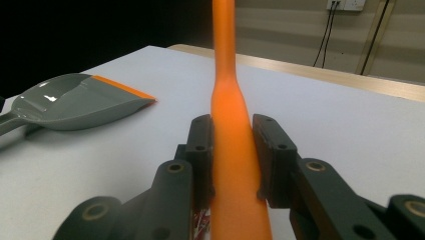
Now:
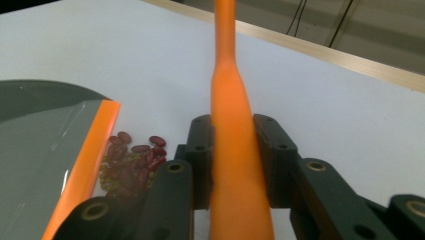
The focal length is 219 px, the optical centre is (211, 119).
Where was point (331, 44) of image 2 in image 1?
[363, 70]
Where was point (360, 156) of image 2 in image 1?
[402, 175]
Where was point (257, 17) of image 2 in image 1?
[282, 52]
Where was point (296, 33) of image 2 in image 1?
[323, 64]
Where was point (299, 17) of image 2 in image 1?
[325, 48]
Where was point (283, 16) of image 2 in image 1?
[308, 49]
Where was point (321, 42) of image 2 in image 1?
[351, 70]
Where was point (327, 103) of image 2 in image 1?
[360, 126]
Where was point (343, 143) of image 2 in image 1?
[381, 163]
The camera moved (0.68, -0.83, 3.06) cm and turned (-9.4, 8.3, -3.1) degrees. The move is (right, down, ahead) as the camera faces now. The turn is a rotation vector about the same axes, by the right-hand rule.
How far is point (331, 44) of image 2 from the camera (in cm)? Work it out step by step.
Match in image 1: (363, 70)
Lens distortion: small
With the camera's turn undone = (363, 70) rotated by (9.4, -8.3, 3.1) degrees = (329, 44)
Shift in x = 329 − 331 = -2 px, too small to triangulate
Estimated depth ≈ 127.9 cm
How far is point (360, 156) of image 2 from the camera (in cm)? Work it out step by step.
Match in image 1: (402, 175)
Lens distortion: small
With the camera's turn undone = (402, 175) rotated by (9.4, -8.3, 3.1) degrees = (346, 142)
Shift in x = 346 − 360 = -14 px
Pixels from centre = 346 − 211 = 135 px
Depth = (focal length × move right − pixels from centre × move ahead) ÷ shift = (219 × 0.68 − 135 × 3.06) ÷ (-14) = (148.92 − 413.1) ÷ (-14) = -264.18 ÷ (-14) = 18.9 cm
